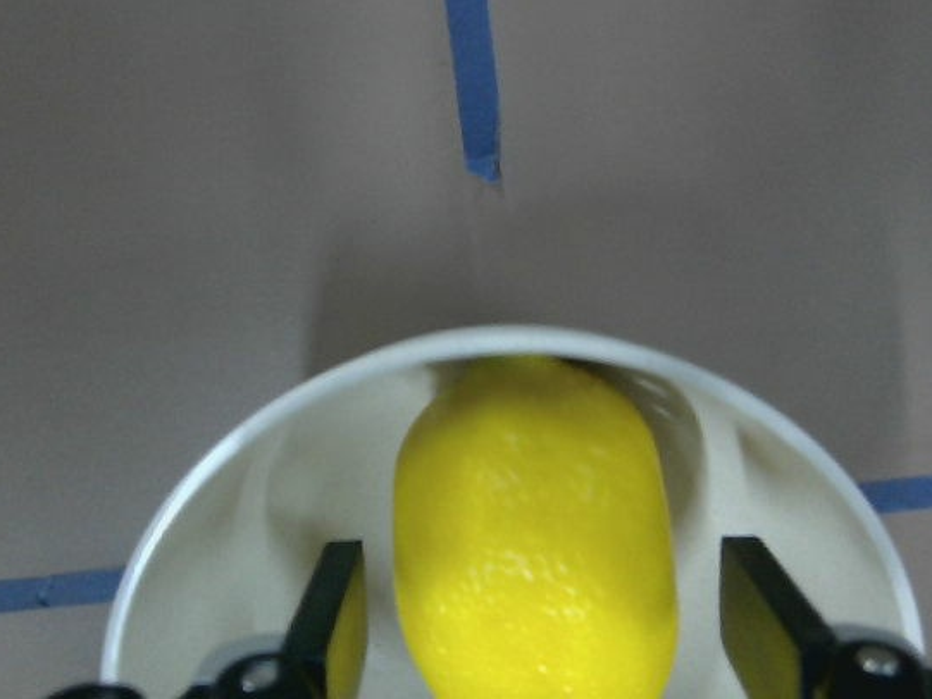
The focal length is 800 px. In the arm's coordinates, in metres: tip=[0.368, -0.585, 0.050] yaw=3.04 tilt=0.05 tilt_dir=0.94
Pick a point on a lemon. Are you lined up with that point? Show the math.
Lemon: pixel (533, 527)
Going straight down, the gripper lands at: (539, 574)
Offset right in the picture: about -0.001 m
Offset up in the picture: about 0.013 m
Picture right, in the arm's axes = (cos(yaw), sin(yaw)) = (cos(3.04), sin(3.04)) = (-0.995, 0.101)
Picture up, in the arm's axes = (-sin(yaw), cos(yaw)) = (-0.101, -0.995)
Move = offset right * picture right + offset up * picture up = -0.001 * (-0.995, 0.101) + 0.013 * (-0.101, -0.995) = (0.000, -0.013) m
Goal = tip + move = (0.368, -0.585) + (0.000, -0.013) = (0.368, -0.598) m
Length of the move = sqrt(0.000^2 + (-0.013)^2) = 0.013 m
Lined up (within 0.02 m)? 0.013 < 0.02, so yes
